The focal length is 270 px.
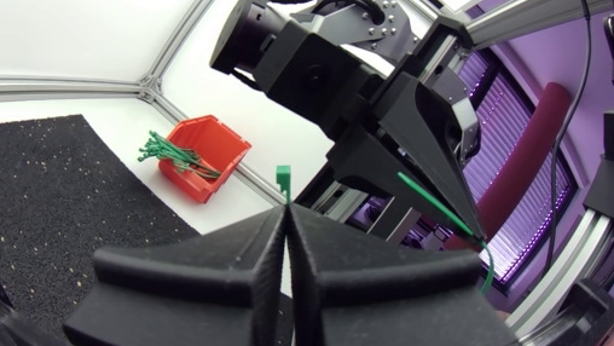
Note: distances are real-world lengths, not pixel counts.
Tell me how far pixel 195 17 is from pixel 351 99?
801 millimetres

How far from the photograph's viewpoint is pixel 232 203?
66.3cm

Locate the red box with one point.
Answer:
(204,167)

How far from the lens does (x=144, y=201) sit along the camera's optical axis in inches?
16.48

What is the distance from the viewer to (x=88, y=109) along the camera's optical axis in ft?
1.59

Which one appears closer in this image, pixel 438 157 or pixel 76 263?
pixel 438 157

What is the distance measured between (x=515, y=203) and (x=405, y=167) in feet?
8.05

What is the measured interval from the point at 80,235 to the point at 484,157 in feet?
10.12

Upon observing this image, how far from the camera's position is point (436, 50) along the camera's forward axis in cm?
13.9

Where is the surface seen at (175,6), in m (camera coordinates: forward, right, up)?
(0.637, -0.388, 0.488)

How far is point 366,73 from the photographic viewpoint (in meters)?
0.15

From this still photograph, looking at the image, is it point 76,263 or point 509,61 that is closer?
point 76,263

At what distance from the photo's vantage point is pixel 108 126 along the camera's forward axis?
1.653 feet

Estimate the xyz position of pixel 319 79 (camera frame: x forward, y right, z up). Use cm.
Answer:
(14.4, 0.7, 5.1)

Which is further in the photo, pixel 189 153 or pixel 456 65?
pixel 456 65

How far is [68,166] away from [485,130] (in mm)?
3065

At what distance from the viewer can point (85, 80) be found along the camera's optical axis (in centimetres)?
48.6

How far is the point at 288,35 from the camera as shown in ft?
0.43
